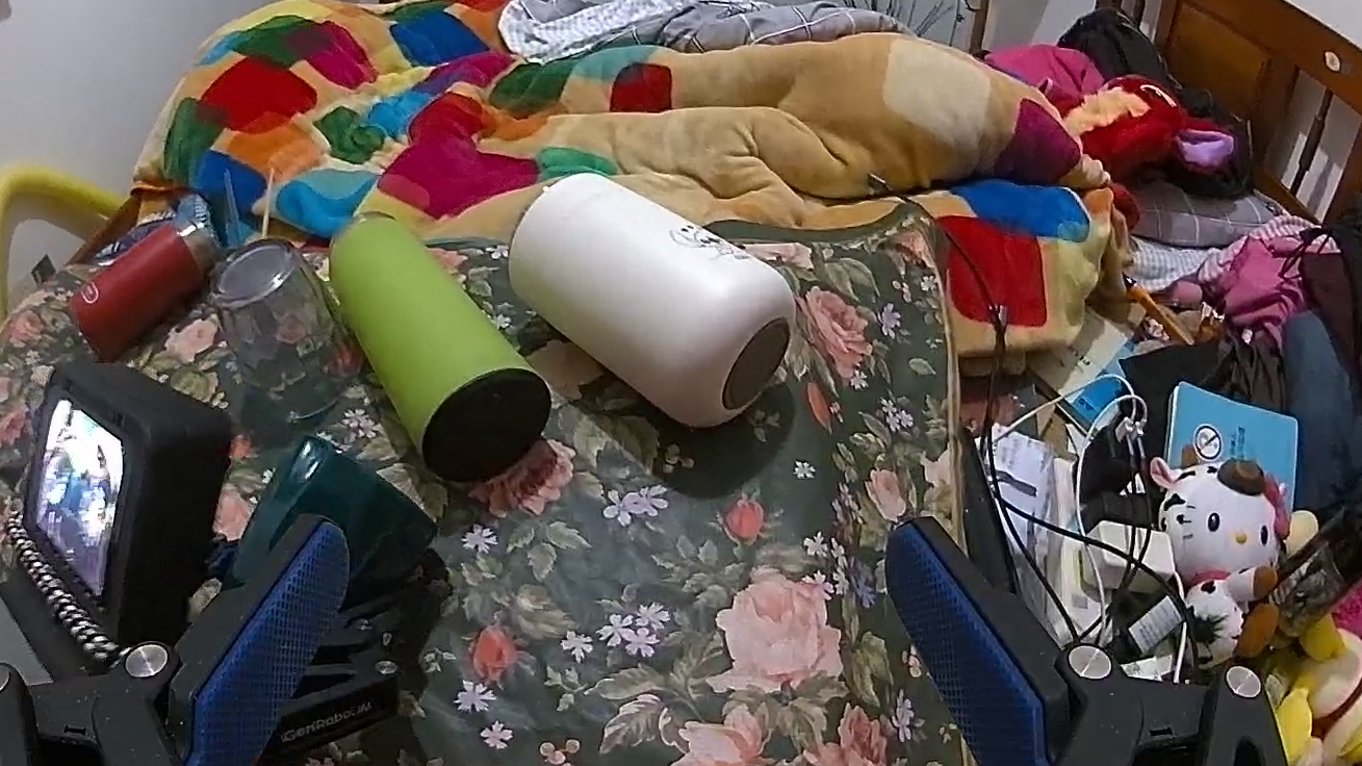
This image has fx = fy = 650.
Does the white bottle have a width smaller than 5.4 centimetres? No.
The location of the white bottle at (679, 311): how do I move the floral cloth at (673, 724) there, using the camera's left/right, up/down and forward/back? 0.5 centimetres to the right, 15.9 centimetres up, 5.2 centimetres forward.
